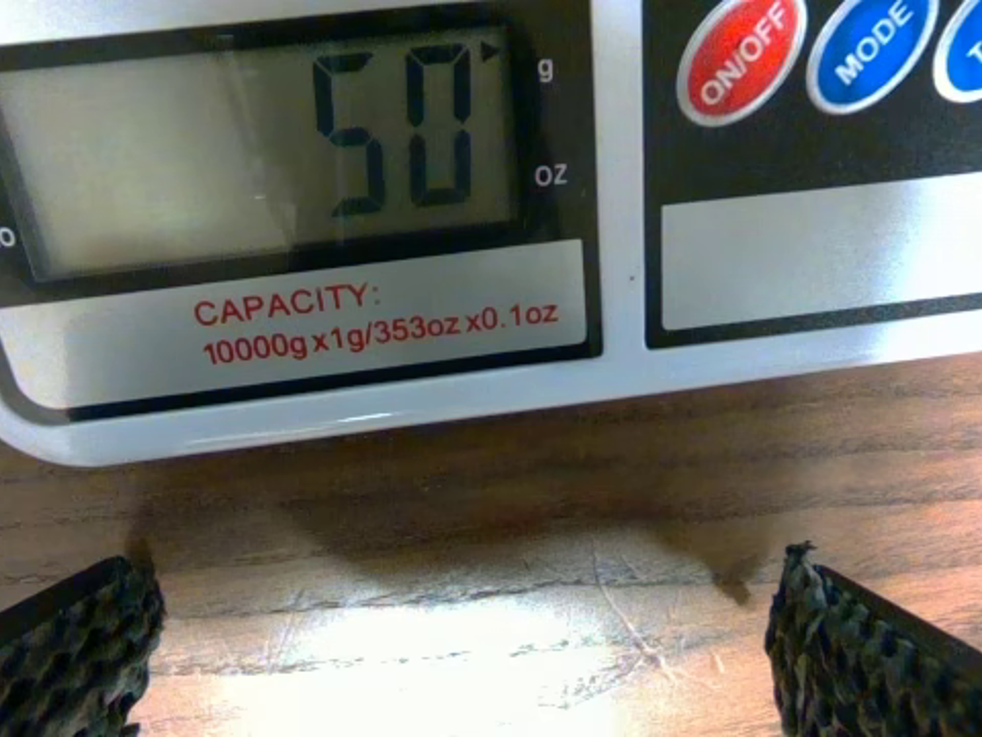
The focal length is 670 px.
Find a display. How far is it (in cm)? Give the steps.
Location: (197, 156)
Opposite edges: (12, 176), (511, 131)
Apparent span = sqrt((511 - 12)**2 + (176 - 131)**2) = 501 px
Real span ~ 5.1 cm
Distance from the camera = focal length * real span / apparent span = 670 * 5.1 / 501 = 6.8 cm
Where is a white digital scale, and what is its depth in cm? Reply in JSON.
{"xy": [287, 222], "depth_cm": 7.1}
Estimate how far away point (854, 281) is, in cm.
8.1
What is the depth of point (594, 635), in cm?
10.7
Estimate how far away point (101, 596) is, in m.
0.087
